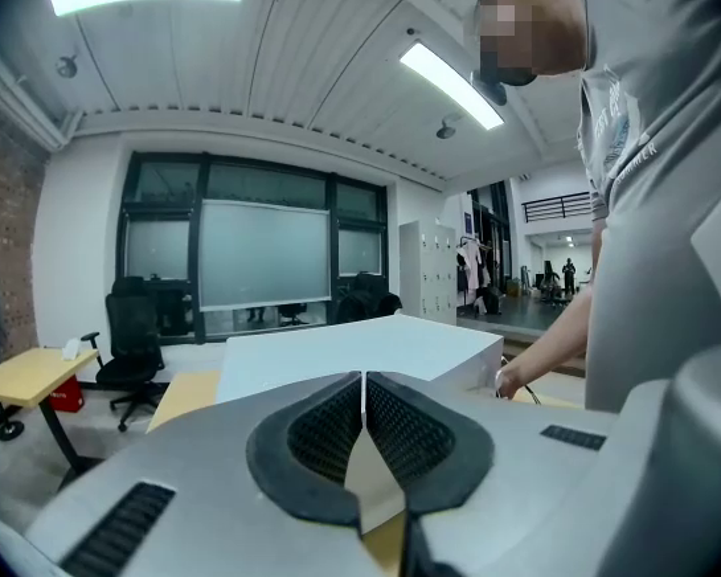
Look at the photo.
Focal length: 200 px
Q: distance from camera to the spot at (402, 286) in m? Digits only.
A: 3.0
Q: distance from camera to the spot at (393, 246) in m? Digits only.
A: 3.1
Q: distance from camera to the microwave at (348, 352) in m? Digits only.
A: 0.3
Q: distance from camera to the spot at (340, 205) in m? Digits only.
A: 2.9
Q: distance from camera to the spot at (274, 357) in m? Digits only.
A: 0.3
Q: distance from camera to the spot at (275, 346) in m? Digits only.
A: 0.3
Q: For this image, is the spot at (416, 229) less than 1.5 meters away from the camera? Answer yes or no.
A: no
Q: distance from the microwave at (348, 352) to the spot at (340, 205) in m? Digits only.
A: 3.0
